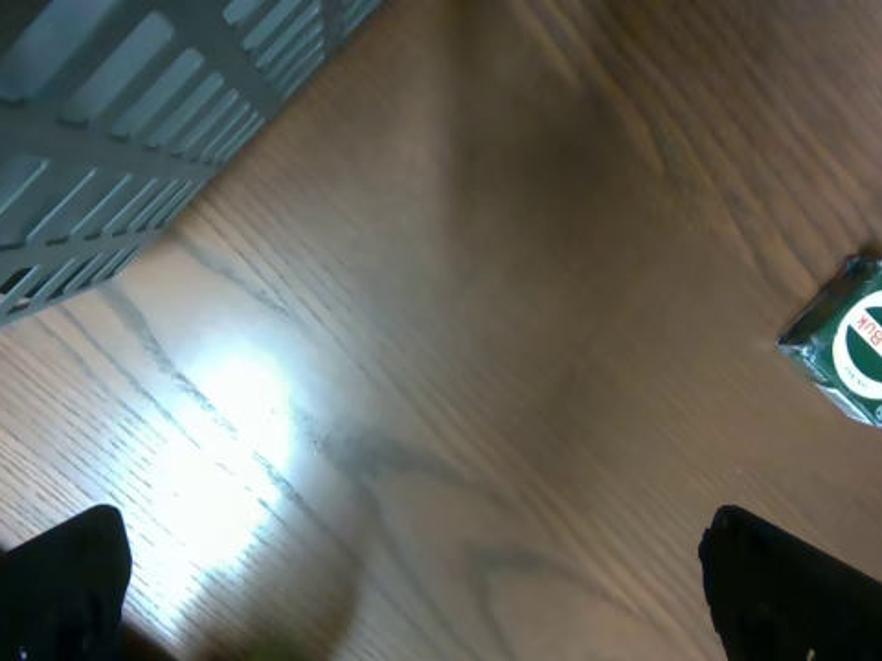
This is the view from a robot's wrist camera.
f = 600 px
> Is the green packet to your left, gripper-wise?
no
